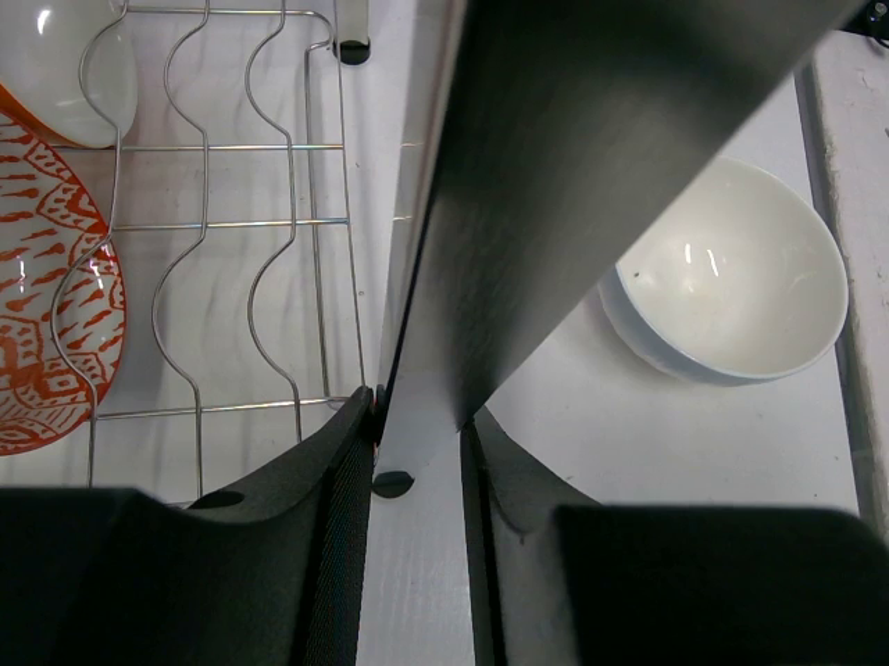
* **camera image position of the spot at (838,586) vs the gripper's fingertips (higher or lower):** Lower.
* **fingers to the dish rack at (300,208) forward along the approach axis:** 16.1 centimeters.
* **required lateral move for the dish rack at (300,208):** Left.
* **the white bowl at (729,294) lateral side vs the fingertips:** Right.
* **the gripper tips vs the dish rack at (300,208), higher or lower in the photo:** Lower.
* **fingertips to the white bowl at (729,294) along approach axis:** 13.1 centimeters.
